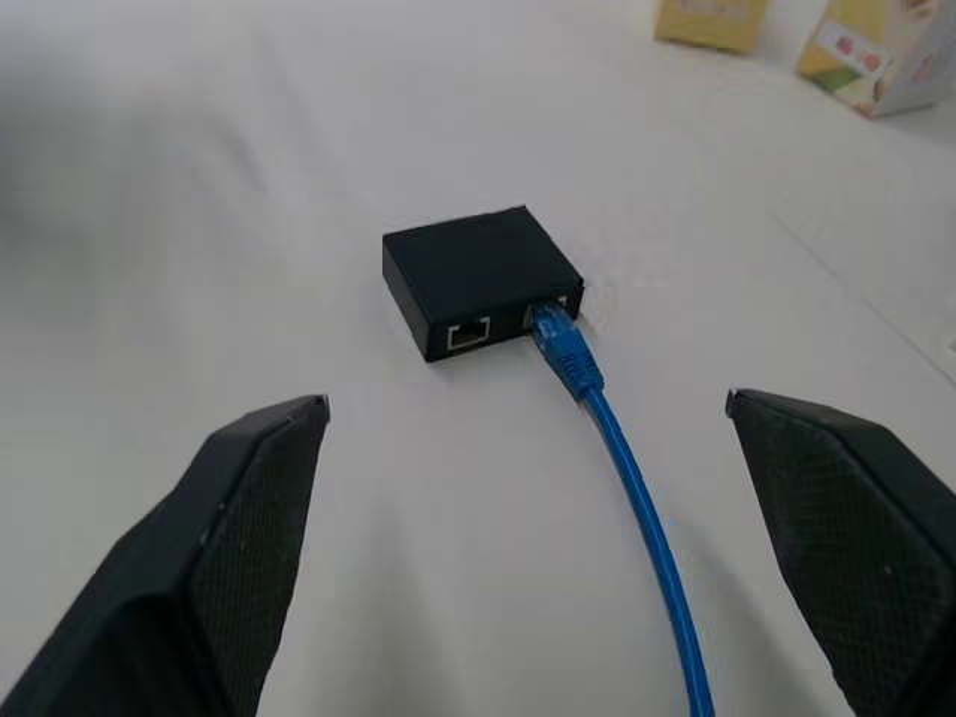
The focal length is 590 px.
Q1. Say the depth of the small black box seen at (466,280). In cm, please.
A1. 18.7

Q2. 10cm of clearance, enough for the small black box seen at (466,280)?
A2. yep

